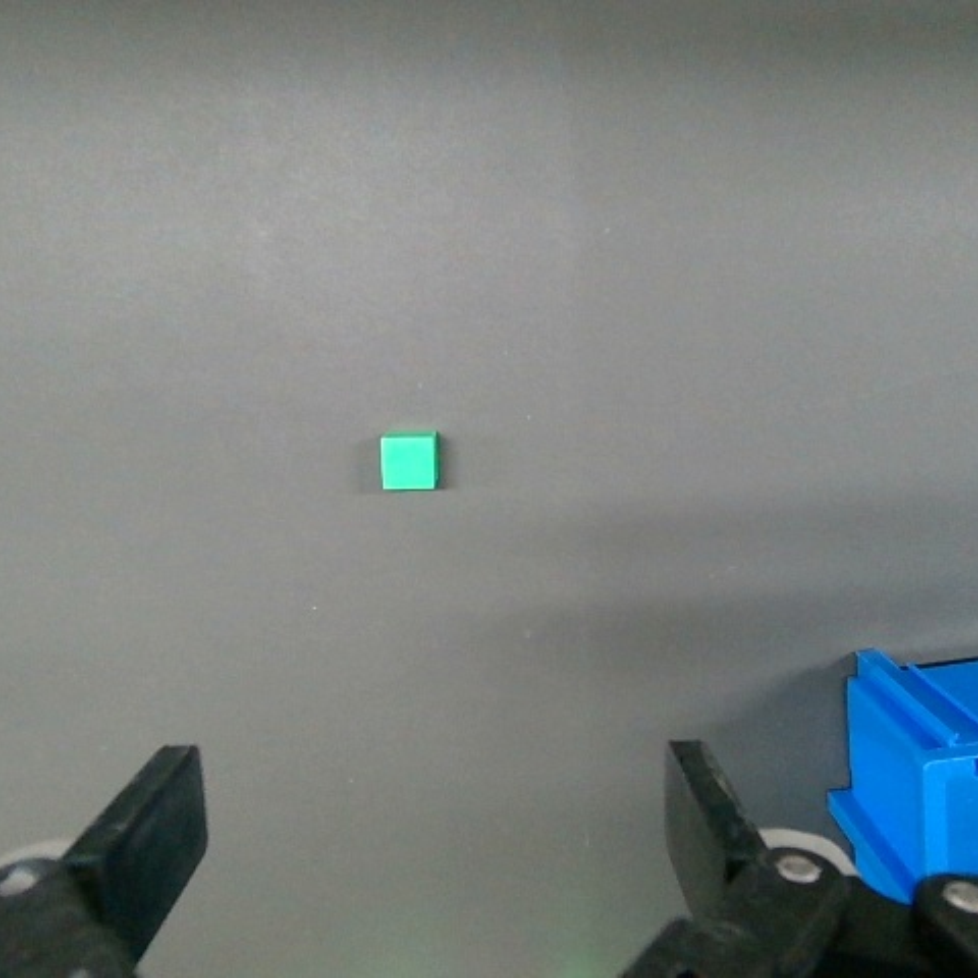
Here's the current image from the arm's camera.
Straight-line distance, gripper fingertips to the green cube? 38.7 cm
